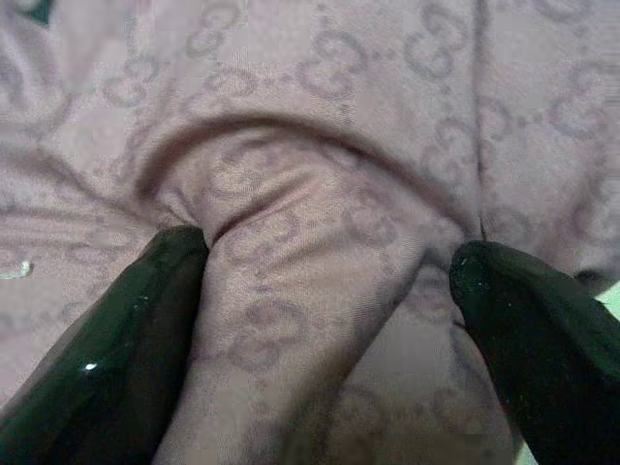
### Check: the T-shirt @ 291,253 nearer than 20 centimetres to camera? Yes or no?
Yes

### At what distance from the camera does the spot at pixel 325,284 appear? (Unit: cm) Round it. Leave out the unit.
8

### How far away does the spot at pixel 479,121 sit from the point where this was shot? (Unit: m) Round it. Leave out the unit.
0.09

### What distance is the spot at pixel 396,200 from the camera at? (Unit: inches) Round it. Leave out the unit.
3

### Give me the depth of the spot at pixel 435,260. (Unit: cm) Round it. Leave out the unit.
9

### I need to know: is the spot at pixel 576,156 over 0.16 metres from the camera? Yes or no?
No

